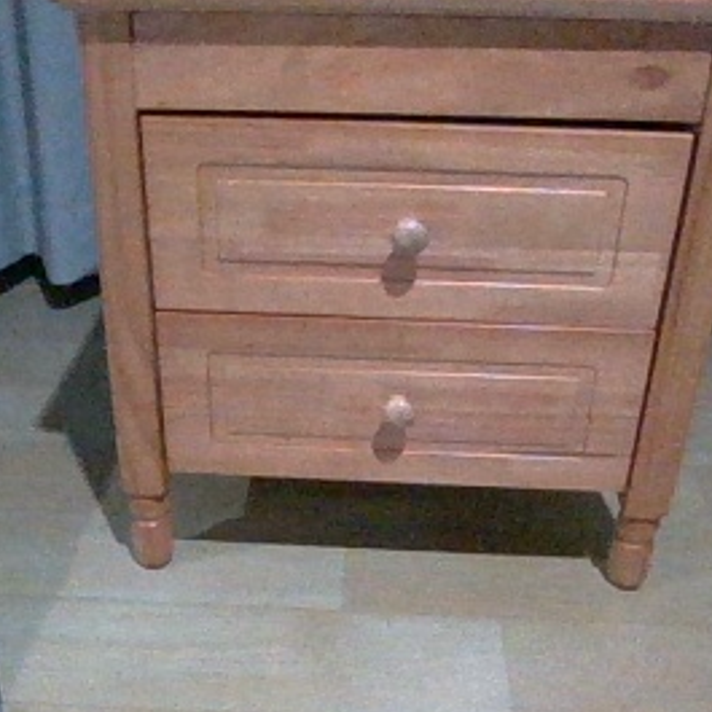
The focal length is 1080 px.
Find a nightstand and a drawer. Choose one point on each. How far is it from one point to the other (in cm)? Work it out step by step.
Nightstand: pixel (417, 167), depth ≈ 71.3 cm
Drawer: pixel (275, 213), depth ≈ 73.5 cm
Offset in the image plane ≈ 9.9 cm
Depth offset = 73.5 - 71.3 = 2.2 cm
Distance = √(offset in the image plane² + depth offset²) = √(9.9² + 2.2²) = 10.1 cm
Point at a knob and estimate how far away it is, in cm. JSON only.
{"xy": [412, 235], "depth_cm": 73.0}
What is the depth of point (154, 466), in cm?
83.8
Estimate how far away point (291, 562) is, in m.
0.952
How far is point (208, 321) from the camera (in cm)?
77.7
